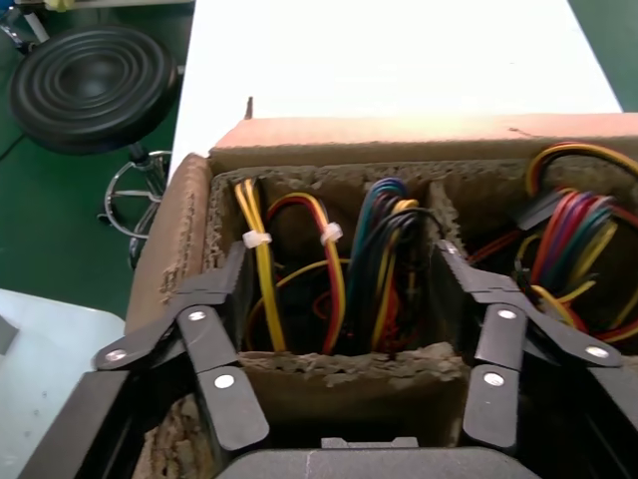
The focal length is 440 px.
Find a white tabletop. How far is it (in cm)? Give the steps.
Position in the image: (387, 51)
Opposite edges: (183, 87), (582, 32)
Size in the image = √((582 − 183)² + (87 − 32)²) = 403 px
Actual size ≈ 61.7 cm
Distance = focal length × actual size / size in the image = 440 × 61.7 / 403 = 67.4 cm
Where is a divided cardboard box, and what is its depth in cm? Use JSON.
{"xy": [356, 383], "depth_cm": 15.9}
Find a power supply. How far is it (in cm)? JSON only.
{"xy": [380, 270], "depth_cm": 16.4}
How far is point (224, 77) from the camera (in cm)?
61.6
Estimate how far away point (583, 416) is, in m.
0.09
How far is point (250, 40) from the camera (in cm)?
65.5
